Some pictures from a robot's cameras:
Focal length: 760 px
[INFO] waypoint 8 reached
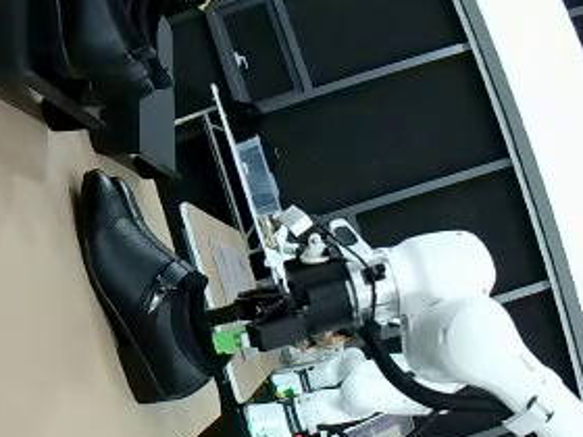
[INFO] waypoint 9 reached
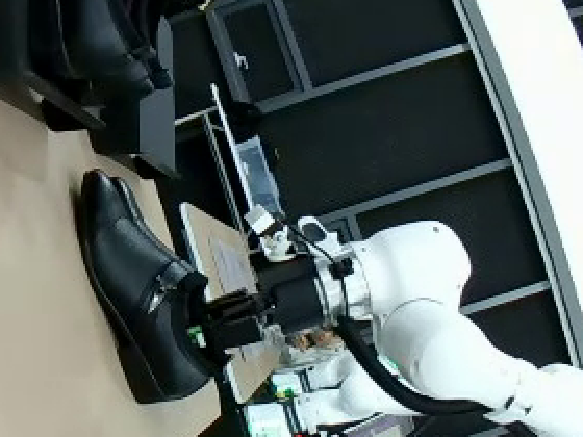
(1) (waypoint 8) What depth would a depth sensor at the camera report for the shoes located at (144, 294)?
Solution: 2.6 feet.
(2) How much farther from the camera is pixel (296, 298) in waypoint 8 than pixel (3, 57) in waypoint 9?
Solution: 0.9 feet.
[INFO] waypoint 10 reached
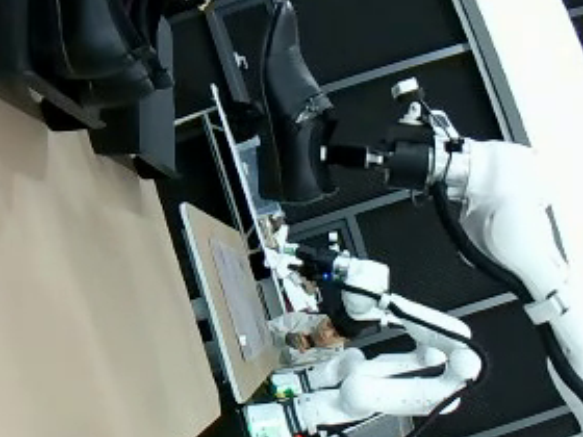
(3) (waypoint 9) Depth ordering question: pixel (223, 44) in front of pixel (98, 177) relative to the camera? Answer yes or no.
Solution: No.
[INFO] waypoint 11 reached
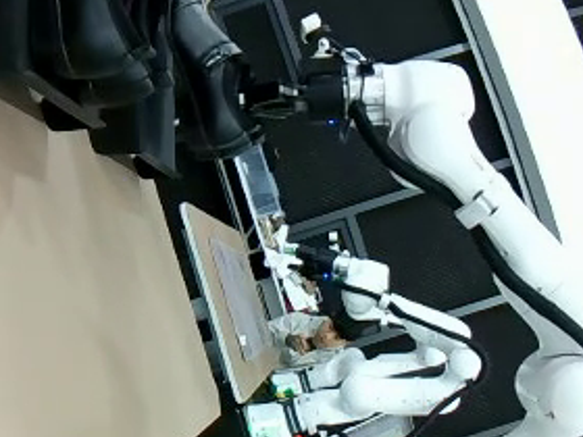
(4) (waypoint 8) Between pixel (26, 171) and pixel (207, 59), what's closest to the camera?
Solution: Pixel (26, 171).
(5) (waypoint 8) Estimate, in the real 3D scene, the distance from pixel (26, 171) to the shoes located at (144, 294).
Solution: 0.6 feet.
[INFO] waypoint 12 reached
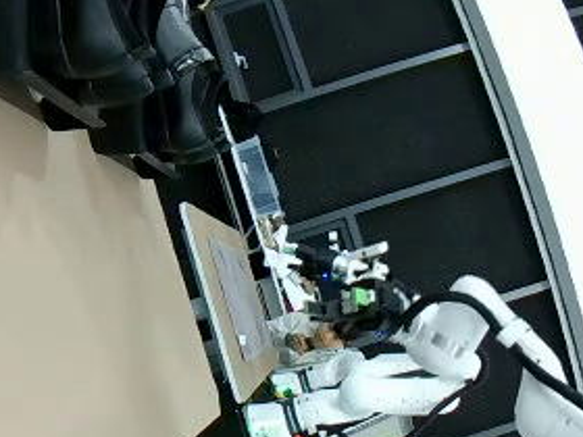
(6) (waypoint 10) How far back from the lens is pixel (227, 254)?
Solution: 8.3 feet.
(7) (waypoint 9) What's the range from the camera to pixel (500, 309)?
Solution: 15.1 feet.
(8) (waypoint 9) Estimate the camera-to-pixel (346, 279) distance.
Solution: 2.7 feet.
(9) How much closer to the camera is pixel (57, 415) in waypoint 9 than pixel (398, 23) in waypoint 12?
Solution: 14.4 feet.
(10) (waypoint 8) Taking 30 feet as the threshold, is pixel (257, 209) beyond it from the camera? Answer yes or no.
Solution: No.
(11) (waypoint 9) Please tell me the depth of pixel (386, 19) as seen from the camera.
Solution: 16.4 feet.
